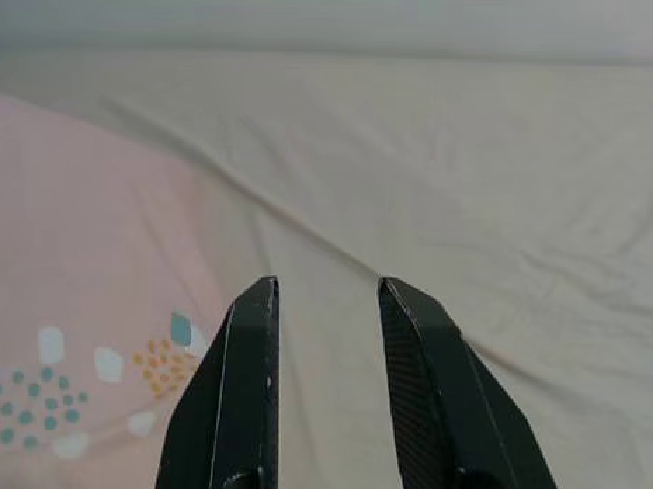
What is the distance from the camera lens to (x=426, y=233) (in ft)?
2.10

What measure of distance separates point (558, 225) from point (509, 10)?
0.43 meters

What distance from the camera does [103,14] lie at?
80.8cm

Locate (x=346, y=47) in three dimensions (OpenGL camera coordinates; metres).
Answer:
(0.032, 0.322, -0.915)

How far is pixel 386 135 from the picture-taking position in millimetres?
774

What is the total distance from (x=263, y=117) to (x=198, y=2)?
0.743 feet

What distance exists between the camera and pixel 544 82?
93.6cm

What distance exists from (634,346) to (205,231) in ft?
1.44

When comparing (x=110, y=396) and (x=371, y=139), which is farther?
(x=371, y=139)

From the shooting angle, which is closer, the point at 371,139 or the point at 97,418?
the point at 97,418

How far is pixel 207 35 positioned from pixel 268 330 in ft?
2.82

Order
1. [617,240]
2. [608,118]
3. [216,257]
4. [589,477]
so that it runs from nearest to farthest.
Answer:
[589,477] → [216,257] → [617,240] → [608,118]

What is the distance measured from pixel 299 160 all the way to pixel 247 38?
0.29 metres

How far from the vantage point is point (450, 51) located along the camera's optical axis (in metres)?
0.96

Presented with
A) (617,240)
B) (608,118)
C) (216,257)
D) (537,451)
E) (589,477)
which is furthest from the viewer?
(608,118)

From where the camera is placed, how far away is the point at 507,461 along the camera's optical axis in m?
0.07

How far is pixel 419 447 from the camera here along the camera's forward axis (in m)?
0.08

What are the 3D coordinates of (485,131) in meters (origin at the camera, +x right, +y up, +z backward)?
(0.226, 0.162, -0.820)

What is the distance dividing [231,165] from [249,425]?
2.052 ft

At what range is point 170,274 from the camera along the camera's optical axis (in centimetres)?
44.2

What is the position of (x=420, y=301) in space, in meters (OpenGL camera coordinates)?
(0.016, -0.010, -0.099)

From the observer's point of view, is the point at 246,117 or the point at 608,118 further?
the point at 608,118

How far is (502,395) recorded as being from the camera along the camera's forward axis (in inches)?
3.19
